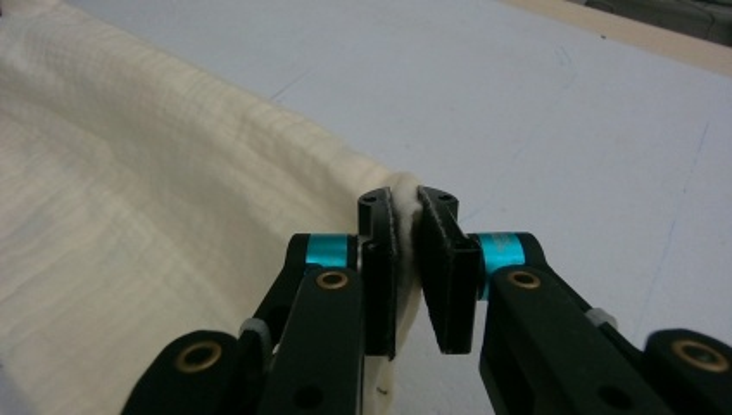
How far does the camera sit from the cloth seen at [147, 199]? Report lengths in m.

0.171 m

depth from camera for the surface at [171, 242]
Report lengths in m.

0.159 m

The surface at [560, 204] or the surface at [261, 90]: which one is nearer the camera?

the surface at [560, 204]

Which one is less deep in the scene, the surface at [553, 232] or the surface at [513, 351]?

the surface at [513, 351]

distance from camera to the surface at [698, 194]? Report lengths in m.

0.171 m

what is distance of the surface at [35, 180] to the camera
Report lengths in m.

0.184 m

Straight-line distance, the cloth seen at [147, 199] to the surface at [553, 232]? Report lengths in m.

0.181 m

